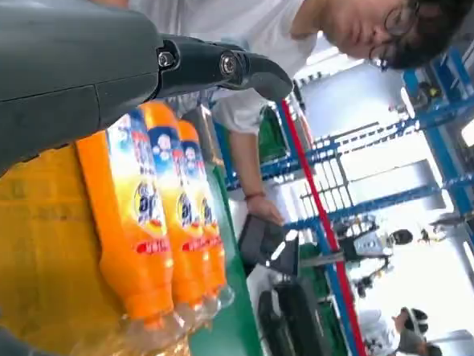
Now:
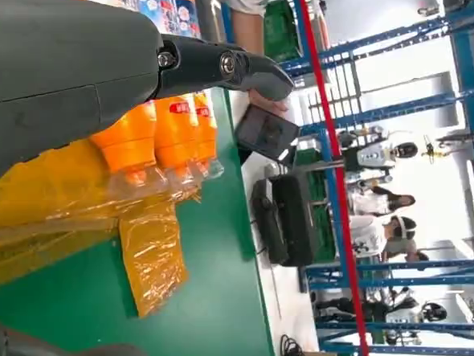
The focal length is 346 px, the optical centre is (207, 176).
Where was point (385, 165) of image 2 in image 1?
[383, 253]
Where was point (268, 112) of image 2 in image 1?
[267, 221]
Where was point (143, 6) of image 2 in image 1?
[156, 159]
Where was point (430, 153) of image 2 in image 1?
[425, 238]
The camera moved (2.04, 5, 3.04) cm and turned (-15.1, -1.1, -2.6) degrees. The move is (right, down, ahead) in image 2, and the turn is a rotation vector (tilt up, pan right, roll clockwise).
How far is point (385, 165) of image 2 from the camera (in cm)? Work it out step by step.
In image 1: (383, 253)
Lens distortion: small
Corrected for the turn = (383, 253) rotated by (15.1, 1.1, 2.6) degrees = (385, 169)
Shift in y = 169 - 165 = 4 px, too small to triangulate
Depth by eye ≈ 315.3 cm
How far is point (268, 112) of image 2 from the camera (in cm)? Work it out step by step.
In image 1: (267, 221)
Lens distortion: small
Corrected for the turn = (267, 221) rotated by (15.1, 1.1, 2.6) degrees = (274, 132)
Shift in y = 132 - 112 = 20 px
Pixels from centre = 132 - 176 = -44 px
Depth = (focal length × move down - pixels from centre × move ahead) / shift = (346 × 5 - (-44) × 3.04) / 20 = (1730 - (-133.76)) / 20 = 1863.76 / 20 = 93.2 cm
